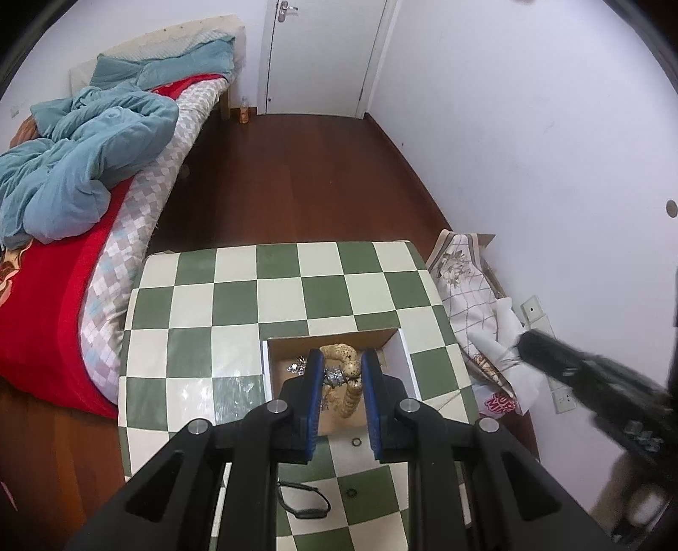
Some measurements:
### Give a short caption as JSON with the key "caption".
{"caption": "A robot gripper above a table in a bedroom"}

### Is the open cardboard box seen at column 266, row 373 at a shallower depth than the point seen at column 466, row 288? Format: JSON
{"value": true}

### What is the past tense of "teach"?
The past tense of "teach" is "taught".

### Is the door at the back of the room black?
No, the door at the back is white.

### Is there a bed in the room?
Yes, on the left.

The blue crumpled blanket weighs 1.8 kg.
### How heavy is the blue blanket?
The blue blanket weighs 1.8 kg.

